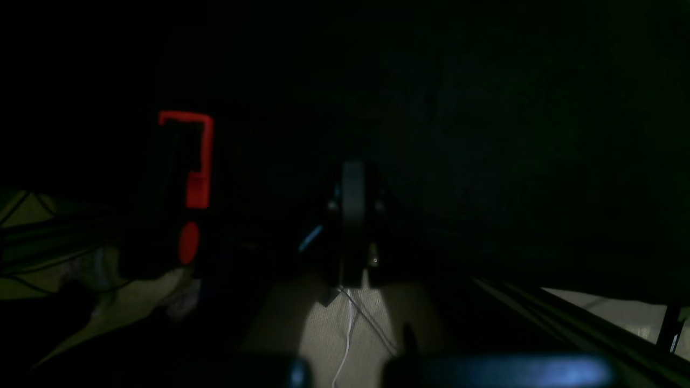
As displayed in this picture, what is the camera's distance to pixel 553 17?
0.614 ft

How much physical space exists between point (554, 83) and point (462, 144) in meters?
0.073

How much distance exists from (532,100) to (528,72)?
18mm

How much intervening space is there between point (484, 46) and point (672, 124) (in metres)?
0.141

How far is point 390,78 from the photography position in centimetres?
18.3

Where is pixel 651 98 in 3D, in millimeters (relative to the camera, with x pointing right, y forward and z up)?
(202, 193, 66)

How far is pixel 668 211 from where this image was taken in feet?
0.648

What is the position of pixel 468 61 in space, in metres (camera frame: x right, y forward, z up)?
(0.075, 0.185, 0.086)

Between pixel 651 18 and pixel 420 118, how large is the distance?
17.2 cm

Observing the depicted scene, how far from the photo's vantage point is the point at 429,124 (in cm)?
18.6

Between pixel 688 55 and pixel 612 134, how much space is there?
0.078 meters

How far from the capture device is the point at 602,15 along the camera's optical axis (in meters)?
0.189

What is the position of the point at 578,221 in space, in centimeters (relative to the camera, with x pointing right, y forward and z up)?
(15.2, 19.4, -1.6)

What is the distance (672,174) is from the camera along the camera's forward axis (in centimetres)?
19.6

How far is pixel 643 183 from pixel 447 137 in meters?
0.141

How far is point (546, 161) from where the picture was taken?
0.626 ft

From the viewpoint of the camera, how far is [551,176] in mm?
191

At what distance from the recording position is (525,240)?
0.192 meters
